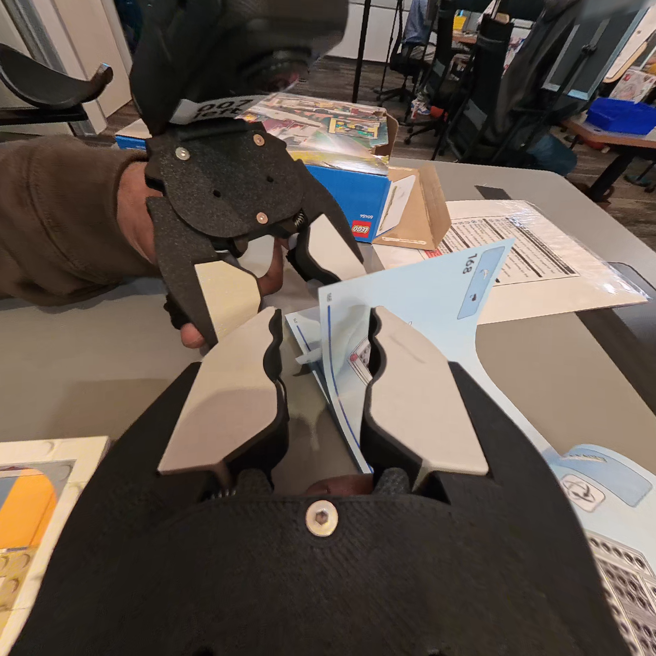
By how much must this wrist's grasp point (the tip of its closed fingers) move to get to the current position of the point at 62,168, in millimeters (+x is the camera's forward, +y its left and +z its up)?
(23, 161, 89)

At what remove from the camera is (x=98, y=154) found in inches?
6.84

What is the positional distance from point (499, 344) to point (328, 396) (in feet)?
0.54

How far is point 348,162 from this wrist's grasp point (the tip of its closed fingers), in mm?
197

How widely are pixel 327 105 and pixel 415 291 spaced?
1.159ft

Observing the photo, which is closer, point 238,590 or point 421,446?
point 238,590

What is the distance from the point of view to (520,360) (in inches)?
9.32

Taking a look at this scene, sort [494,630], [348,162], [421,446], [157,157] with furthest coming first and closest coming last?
[348,162] > [157,157] > [421,446] > [494,630]

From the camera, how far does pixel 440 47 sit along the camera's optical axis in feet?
8.28

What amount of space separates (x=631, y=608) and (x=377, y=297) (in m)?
0.16

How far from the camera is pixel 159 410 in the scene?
0.247 ft

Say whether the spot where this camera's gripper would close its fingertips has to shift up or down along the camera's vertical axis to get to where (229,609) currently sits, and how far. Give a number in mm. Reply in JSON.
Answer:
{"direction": "down", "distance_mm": 49}

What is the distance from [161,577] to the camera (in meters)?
0.04

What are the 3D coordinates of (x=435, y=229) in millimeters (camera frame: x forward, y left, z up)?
(339, -132, 121)

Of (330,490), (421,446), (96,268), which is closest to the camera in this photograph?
(421,446)

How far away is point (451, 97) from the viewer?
8.002ft

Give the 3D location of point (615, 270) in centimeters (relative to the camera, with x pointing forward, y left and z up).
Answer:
(33.5, -35.0, 7.1)

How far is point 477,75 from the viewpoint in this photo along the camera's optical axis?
1.74 metres

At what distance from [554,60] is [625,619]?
218.3 centimetres

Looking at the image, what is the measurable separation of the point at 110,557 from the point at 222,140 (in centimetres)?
15.9

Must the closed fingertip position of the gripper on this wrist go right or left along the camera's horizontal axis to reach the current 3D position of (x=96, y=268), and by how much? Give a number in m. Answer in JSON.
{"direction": "left", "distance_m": 0.166}

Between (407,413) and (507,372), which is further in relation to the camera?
(507,372)

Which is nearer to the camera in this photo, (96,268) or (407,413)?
(407,413)

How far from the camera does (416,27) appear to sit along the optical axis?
299.1cm

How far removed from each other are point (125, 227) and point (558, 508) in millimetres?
234

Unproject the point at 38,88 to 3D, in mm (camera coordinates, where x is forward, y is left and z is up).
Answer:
(322, 339, 280)

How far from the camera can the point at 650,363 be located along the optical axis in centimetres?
24.9
